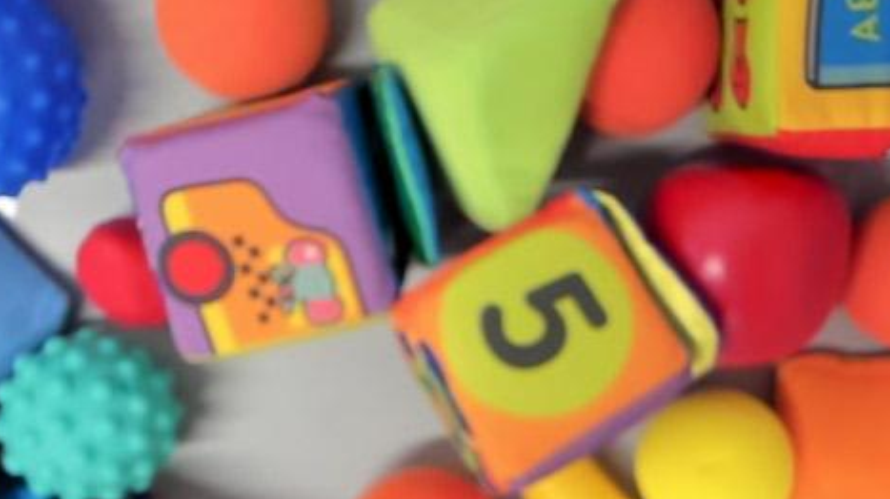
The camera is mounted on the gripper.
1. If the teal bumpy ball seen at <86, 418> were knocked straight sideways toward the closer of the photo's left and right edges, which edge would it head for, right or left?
Left
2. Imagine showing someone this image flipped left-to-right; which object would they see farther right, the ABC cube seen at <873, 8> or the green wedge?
The green wedge
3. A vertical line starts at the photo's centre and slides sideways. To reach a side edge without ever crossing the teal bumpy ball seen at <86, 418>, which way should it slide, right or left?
Right
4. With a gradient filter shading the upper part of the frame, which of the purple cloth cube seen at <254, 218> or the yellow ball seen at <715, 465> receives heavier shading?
The purple cloth cube
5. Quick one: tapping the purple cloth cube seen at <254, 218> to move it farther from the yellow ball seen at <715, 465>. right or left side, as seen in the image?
Right
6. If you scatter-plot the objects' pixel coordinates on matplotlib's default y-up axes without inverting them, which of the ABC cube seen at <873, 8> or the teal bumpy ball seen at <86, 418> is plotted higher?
The teal bumpy ball
